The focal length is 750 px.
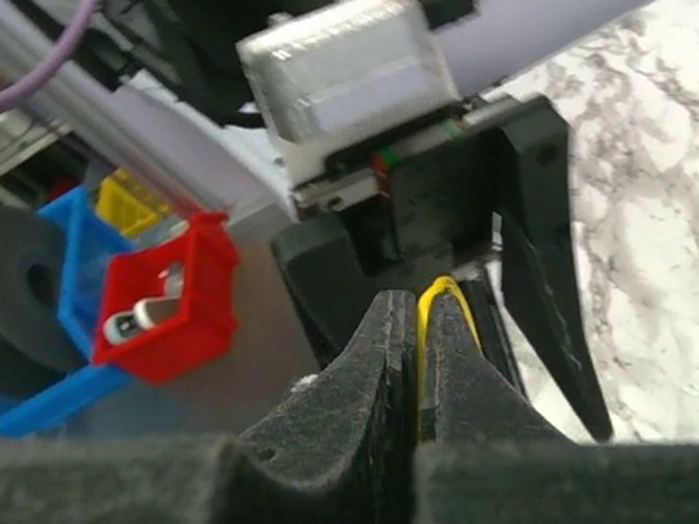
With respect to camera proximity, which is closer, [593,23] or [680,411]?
[680,411]

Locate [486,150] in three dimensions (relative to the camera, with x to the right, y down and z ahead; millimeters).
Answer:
(44, -36, 235)

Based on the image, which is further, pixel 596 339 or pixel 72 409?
pixel 72 409

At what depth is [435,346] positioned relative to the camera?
0.11 metres

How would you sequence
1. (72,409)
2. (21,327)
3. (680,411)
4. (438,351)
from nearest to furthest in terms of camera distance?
(438,351), (680,411), (21,327), (72,409)

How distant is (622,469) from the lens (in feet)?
0.11

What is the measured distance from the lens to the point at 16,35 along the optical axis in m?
0.72

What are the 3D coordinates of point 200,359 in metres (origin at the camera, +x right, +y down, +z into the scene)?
(-0.149, 0.099, 0.798)

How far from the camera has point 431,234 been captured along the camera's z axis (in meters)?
0.25

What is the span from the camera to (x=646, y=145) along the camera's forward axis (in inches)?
24.92

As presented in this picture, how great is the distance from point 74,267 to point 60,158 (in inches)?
71.27

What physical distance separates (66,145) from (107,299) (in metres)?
1.82

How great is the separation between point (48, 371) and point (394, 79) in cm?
74.2

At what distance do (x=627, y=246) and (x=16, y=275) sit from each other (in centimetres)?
60.7

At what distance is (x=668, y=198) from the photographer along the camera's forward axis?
59.0 cm

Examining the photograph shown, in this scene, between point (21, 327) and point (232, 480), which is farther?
point (21, 327)

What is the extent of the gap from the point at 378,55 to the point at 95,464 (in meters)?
0.15

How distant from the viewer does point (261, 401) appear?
731 mm

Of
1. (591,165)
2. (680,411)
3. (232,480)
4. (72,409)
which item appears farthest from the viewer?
(72,409)

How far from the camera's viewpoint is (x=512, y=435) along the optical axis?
7.9 cm

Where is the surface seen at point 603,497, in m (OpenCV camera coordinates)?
(0.011, 0.010, 0.032)

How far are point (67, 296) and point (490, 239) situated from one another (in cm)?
63.3

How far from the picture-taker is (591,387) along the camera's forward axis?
257 mm
